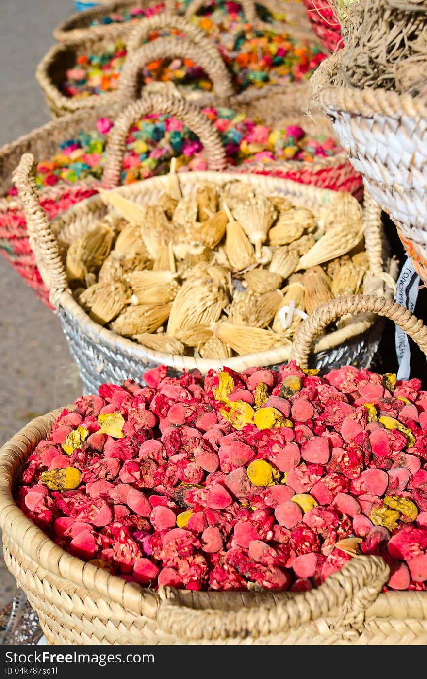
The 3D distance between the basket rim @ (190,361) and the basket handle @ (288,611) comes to 13.9 inches.
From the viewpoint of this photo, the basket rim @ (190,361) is 39.9 inches away.
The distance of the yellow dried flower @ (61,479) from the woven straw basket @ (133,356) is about 8.1 inches.
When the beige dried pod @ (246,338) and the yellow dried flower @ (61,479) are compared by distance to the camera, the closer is the yellow dried flower.
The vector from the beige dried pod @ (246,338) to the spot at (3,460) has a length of 12.8 inches.
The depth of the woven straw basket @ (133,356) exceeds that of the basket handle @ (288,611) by 12.8 inches.
